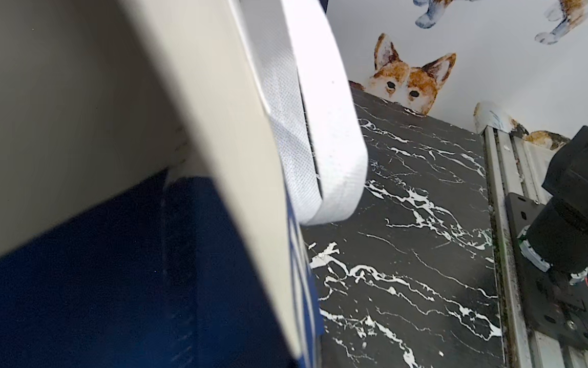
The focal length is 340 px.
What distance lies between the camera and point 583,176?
0.983 ft

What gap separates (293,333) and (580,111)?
2.312 ft

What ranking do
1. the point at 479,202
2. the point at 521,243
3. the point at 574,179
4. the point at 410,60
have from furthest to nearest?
the point at 410,60, the point at 479,202, the point at 521,243, the point at 574,179

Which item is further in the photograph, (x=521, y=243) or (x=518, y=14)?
(x=518, y=14)

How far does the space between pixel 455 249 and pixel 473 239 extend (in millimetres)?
36

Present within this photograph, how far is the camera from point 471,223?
0.418m

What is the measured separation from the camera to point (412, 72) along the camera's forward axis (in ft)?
2.076

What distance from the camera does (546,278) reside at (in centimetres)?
35.4

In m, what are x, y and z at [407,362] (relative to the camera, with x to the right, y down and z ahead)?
(0.091, 0.132, 0.279)

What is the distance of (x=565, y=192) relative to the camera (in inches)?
12.48

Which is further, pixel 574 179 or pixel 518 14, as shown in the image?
pixel 518 14

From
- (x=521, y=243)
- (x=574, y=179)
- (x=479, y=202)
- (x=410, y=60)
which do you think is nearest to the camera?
(x=574, y=179)

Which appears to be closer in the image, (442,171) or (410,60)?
(442,171)

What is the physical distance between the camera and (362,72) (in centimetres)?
67.2

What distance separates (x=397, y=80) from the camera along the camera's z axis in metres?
0.652

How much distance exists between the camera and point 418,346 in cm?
28.9

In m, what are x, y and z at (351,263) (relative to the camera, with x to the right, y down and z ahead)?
(0.056, 0.072, 0.338)

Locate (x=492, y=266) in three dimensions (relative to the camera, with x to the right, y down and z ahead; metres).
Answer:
(0.220, 0.085, 0.371)

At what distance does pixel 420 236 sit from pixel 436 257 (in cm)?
2.7

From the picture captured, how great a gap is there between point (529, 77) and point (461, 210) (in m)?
0.308

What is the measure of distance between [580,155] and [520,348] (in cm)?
17.4

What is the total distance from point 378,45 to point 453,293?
0.458m

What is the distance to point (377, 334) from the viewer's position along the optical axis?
0.952 ft
